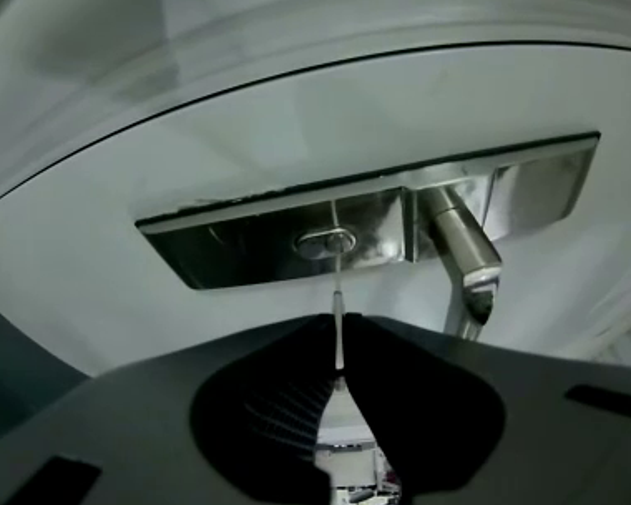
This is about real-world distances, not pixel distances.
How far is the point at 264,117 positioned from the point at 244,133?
1.4cm

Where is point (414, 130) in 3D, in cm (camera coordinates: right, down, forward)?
(5.1, -6.1, 11.2)

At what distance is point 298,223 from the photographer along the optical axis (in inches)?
5.67

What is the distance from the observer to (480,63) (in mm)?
84

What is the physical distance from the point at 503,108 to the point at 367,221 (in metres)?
0.102

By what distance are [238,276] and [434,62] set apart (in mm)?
179

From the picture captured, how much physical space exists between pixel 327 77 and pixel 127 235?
0.180 metres

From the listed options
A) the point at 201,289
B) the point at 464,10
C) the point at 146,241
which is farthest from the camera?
the point at 201,289

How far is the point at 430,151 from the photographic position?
122 mm

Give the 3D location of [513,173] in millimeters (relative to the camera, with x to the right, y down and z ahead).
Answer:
(119, -42, 119)

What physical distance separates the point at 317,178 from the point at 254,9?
89 millimetres

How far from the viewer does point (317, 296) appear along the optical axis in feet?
0.735

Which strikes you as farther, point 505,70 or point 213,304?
point 213,304

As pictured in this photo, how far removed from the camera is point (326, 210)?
0.450ft

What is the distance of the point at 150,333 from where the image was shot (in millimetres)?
291

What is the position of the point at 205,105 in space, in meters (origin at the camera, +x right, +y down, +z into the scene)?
(-0.055, -0.068, 0.103)

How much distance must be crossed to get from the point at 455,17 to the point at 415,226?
0.113 metres

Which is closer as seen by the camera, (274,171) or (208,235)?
(274,171)

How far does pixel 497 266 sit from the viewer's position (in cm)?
10.5

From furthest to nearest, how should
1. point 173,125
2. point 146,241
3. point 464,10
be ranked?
1. point 146,241
2. point 173,125
3. point 464,10

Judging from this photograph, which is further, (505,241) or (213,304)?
(213,304)

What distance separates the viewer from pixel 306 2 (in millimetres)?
67

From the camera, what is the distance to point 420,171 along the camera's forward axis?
0.408 ft
